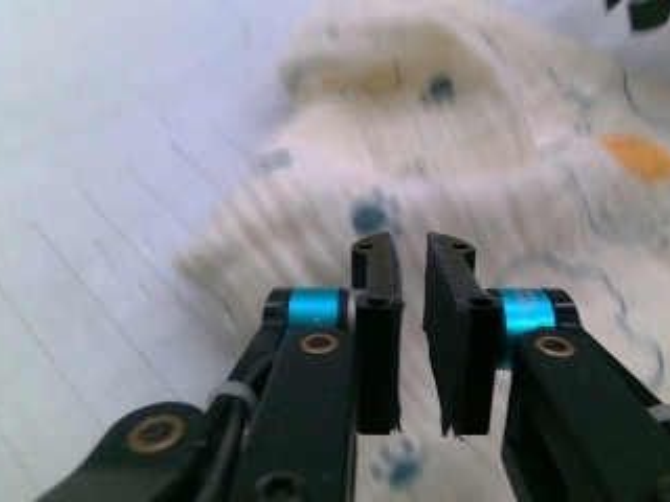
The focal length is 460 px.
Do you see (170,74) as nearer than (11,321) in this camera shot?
No

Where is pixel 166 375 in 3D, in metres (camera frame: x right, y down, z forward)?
(-0.052, 0.038, 0.143)

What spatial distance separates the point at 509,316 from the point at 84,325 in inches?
5.25

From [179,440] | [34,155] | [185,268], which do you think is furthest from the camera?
[34,155]

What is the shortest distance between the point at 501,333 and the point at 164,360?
109mm

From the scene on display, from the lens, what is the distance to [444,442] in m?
0.136

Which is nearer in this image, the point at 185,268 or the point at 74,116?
the point at 185,268

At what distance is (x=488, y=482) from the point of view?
0.131 meters

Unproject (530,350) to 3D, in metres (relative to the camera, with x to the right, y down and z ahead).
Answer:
(0.030, 0.015, 0.068)

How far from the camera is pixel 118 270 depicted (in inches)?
6.39

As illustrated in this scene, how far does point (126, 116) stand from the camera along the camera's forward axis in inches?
8.02

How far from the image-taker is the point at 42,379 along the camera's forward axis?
14.1 centimetres

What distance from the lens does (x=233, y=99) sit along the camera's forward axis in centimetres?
21.4

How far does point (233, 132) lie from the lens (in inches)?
7.96

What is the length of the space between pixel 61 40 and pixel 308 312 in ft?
0.740

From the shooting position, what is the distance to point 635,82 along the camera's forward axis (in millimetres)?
243

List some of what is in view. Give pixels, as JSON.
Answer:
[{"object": "printed cloth", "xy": [549, 210]}]

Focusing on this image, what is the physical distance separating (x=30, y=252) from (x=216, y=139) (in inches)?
3.21
